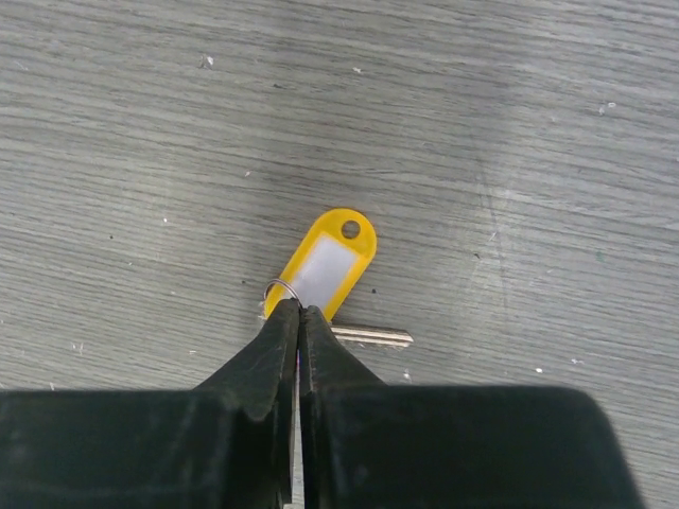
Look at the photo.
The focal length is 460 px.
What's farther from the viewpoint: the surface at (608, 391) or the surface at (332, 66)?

Given the surface at (608, 391) and the surface at (332, 66), the farther one from the lens is the surface at (608, 391).

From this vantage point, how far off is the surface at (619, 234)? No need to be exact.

The camera is separated from the surface at (619, 234) by 148 millimeters.

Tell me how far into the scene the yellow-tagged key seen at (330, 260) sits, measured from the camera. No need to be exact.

In this image, the depth of the yellow-tagged key seen at (330, 260) is roughly 148 millimeters.

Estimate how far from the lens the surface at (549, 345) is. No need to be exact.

The z-distance from the camera to the surface at (549, 345) is 159 millimeters.

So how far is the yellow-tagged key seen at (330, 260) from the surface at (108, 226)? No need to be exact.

The distance from the yellow-tagged key seen at (330, 260) to the surface at (108, 226) is 77 millimeters.

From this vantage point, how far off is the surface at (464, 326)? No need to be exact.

Along the camera's viewing axis, the surface at (464, 326) is 158 millimeters out.

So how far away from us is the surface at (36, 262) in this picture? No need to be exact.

The photo places the surface at (36, 262) at a depth of 156 millimeters.

